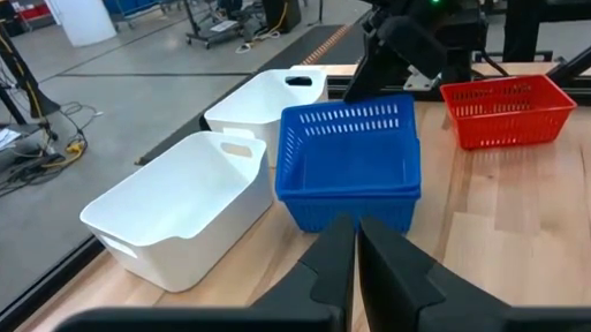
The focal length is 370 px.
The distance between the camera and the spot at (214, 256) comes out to 42.3 centimetres.
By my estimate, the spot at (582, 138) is 46.9 centimetres from the camera.
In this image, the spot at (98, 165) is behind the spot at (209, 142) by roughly 206.0 centimetres.
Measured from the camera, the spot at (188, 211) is 51.8 centimetres away.
